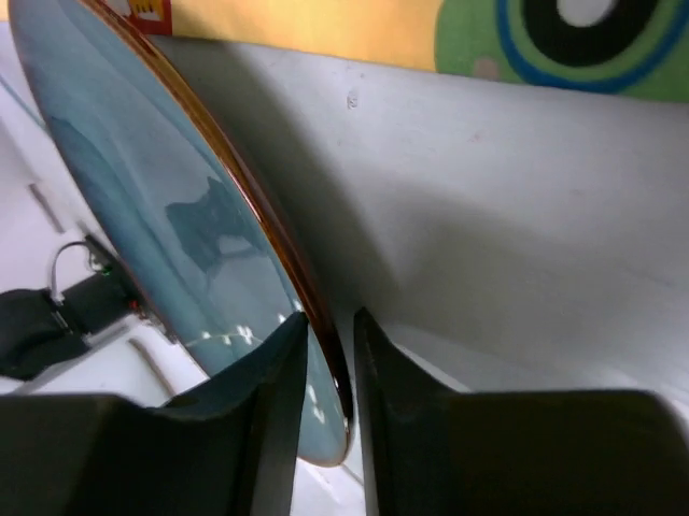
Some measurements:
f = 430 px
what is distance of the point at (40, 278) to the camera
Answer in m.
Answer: 0.706 meters
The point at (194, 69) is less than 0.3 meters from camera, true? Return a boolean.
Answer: true
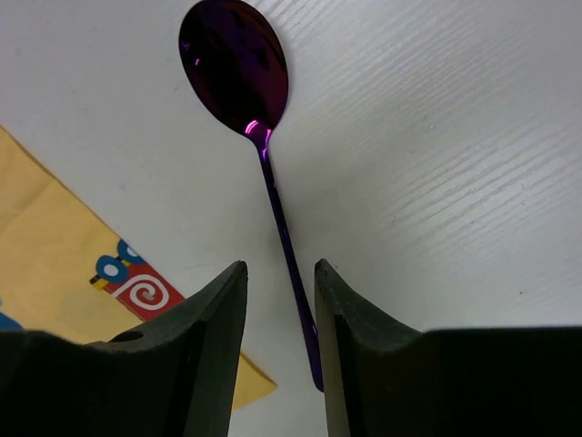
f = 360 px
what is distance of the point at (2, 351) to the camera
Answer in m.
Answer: 0.033 meters
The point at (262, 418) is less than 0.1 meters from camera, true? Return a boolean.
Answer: false
